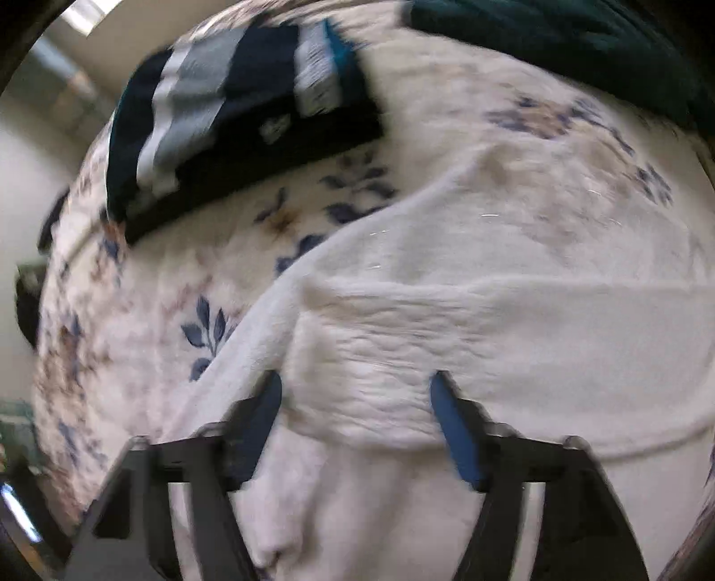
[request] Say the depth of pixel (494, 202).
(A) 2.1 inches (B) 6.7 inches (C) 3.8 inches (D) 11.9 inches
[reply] (B) 6.7 inches
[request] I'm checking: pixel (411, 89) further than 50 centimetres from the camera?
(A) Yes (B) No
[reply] (B) No
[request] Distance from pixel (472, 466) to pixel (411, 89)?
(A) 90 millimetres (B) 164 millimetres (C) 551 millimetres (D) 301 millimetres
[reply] (D) 301 millimetres
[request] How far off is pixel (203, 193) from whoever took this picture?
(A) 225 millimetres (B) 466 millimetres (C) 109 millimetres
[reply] (A) 225 millimetres
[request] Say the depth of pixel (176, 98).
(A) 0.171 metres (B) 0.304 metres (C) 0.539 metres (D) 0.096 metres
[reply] (A) 0.171 metres
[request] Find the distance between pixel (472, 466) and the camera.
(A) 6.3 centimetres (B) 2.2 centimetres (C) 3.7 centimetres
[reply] (A) 6.3 centimetres
